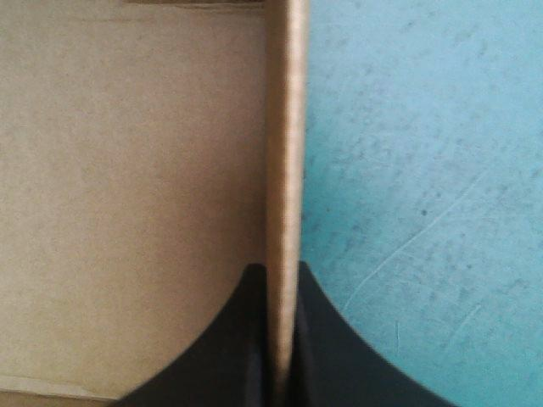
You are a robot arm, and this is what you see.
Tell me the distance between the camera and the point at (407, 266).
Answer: about 186 mm
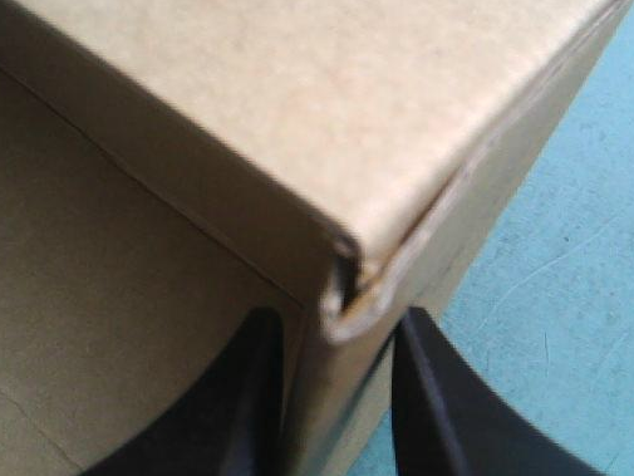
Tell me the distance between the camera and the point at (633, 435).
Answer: about 259 mm
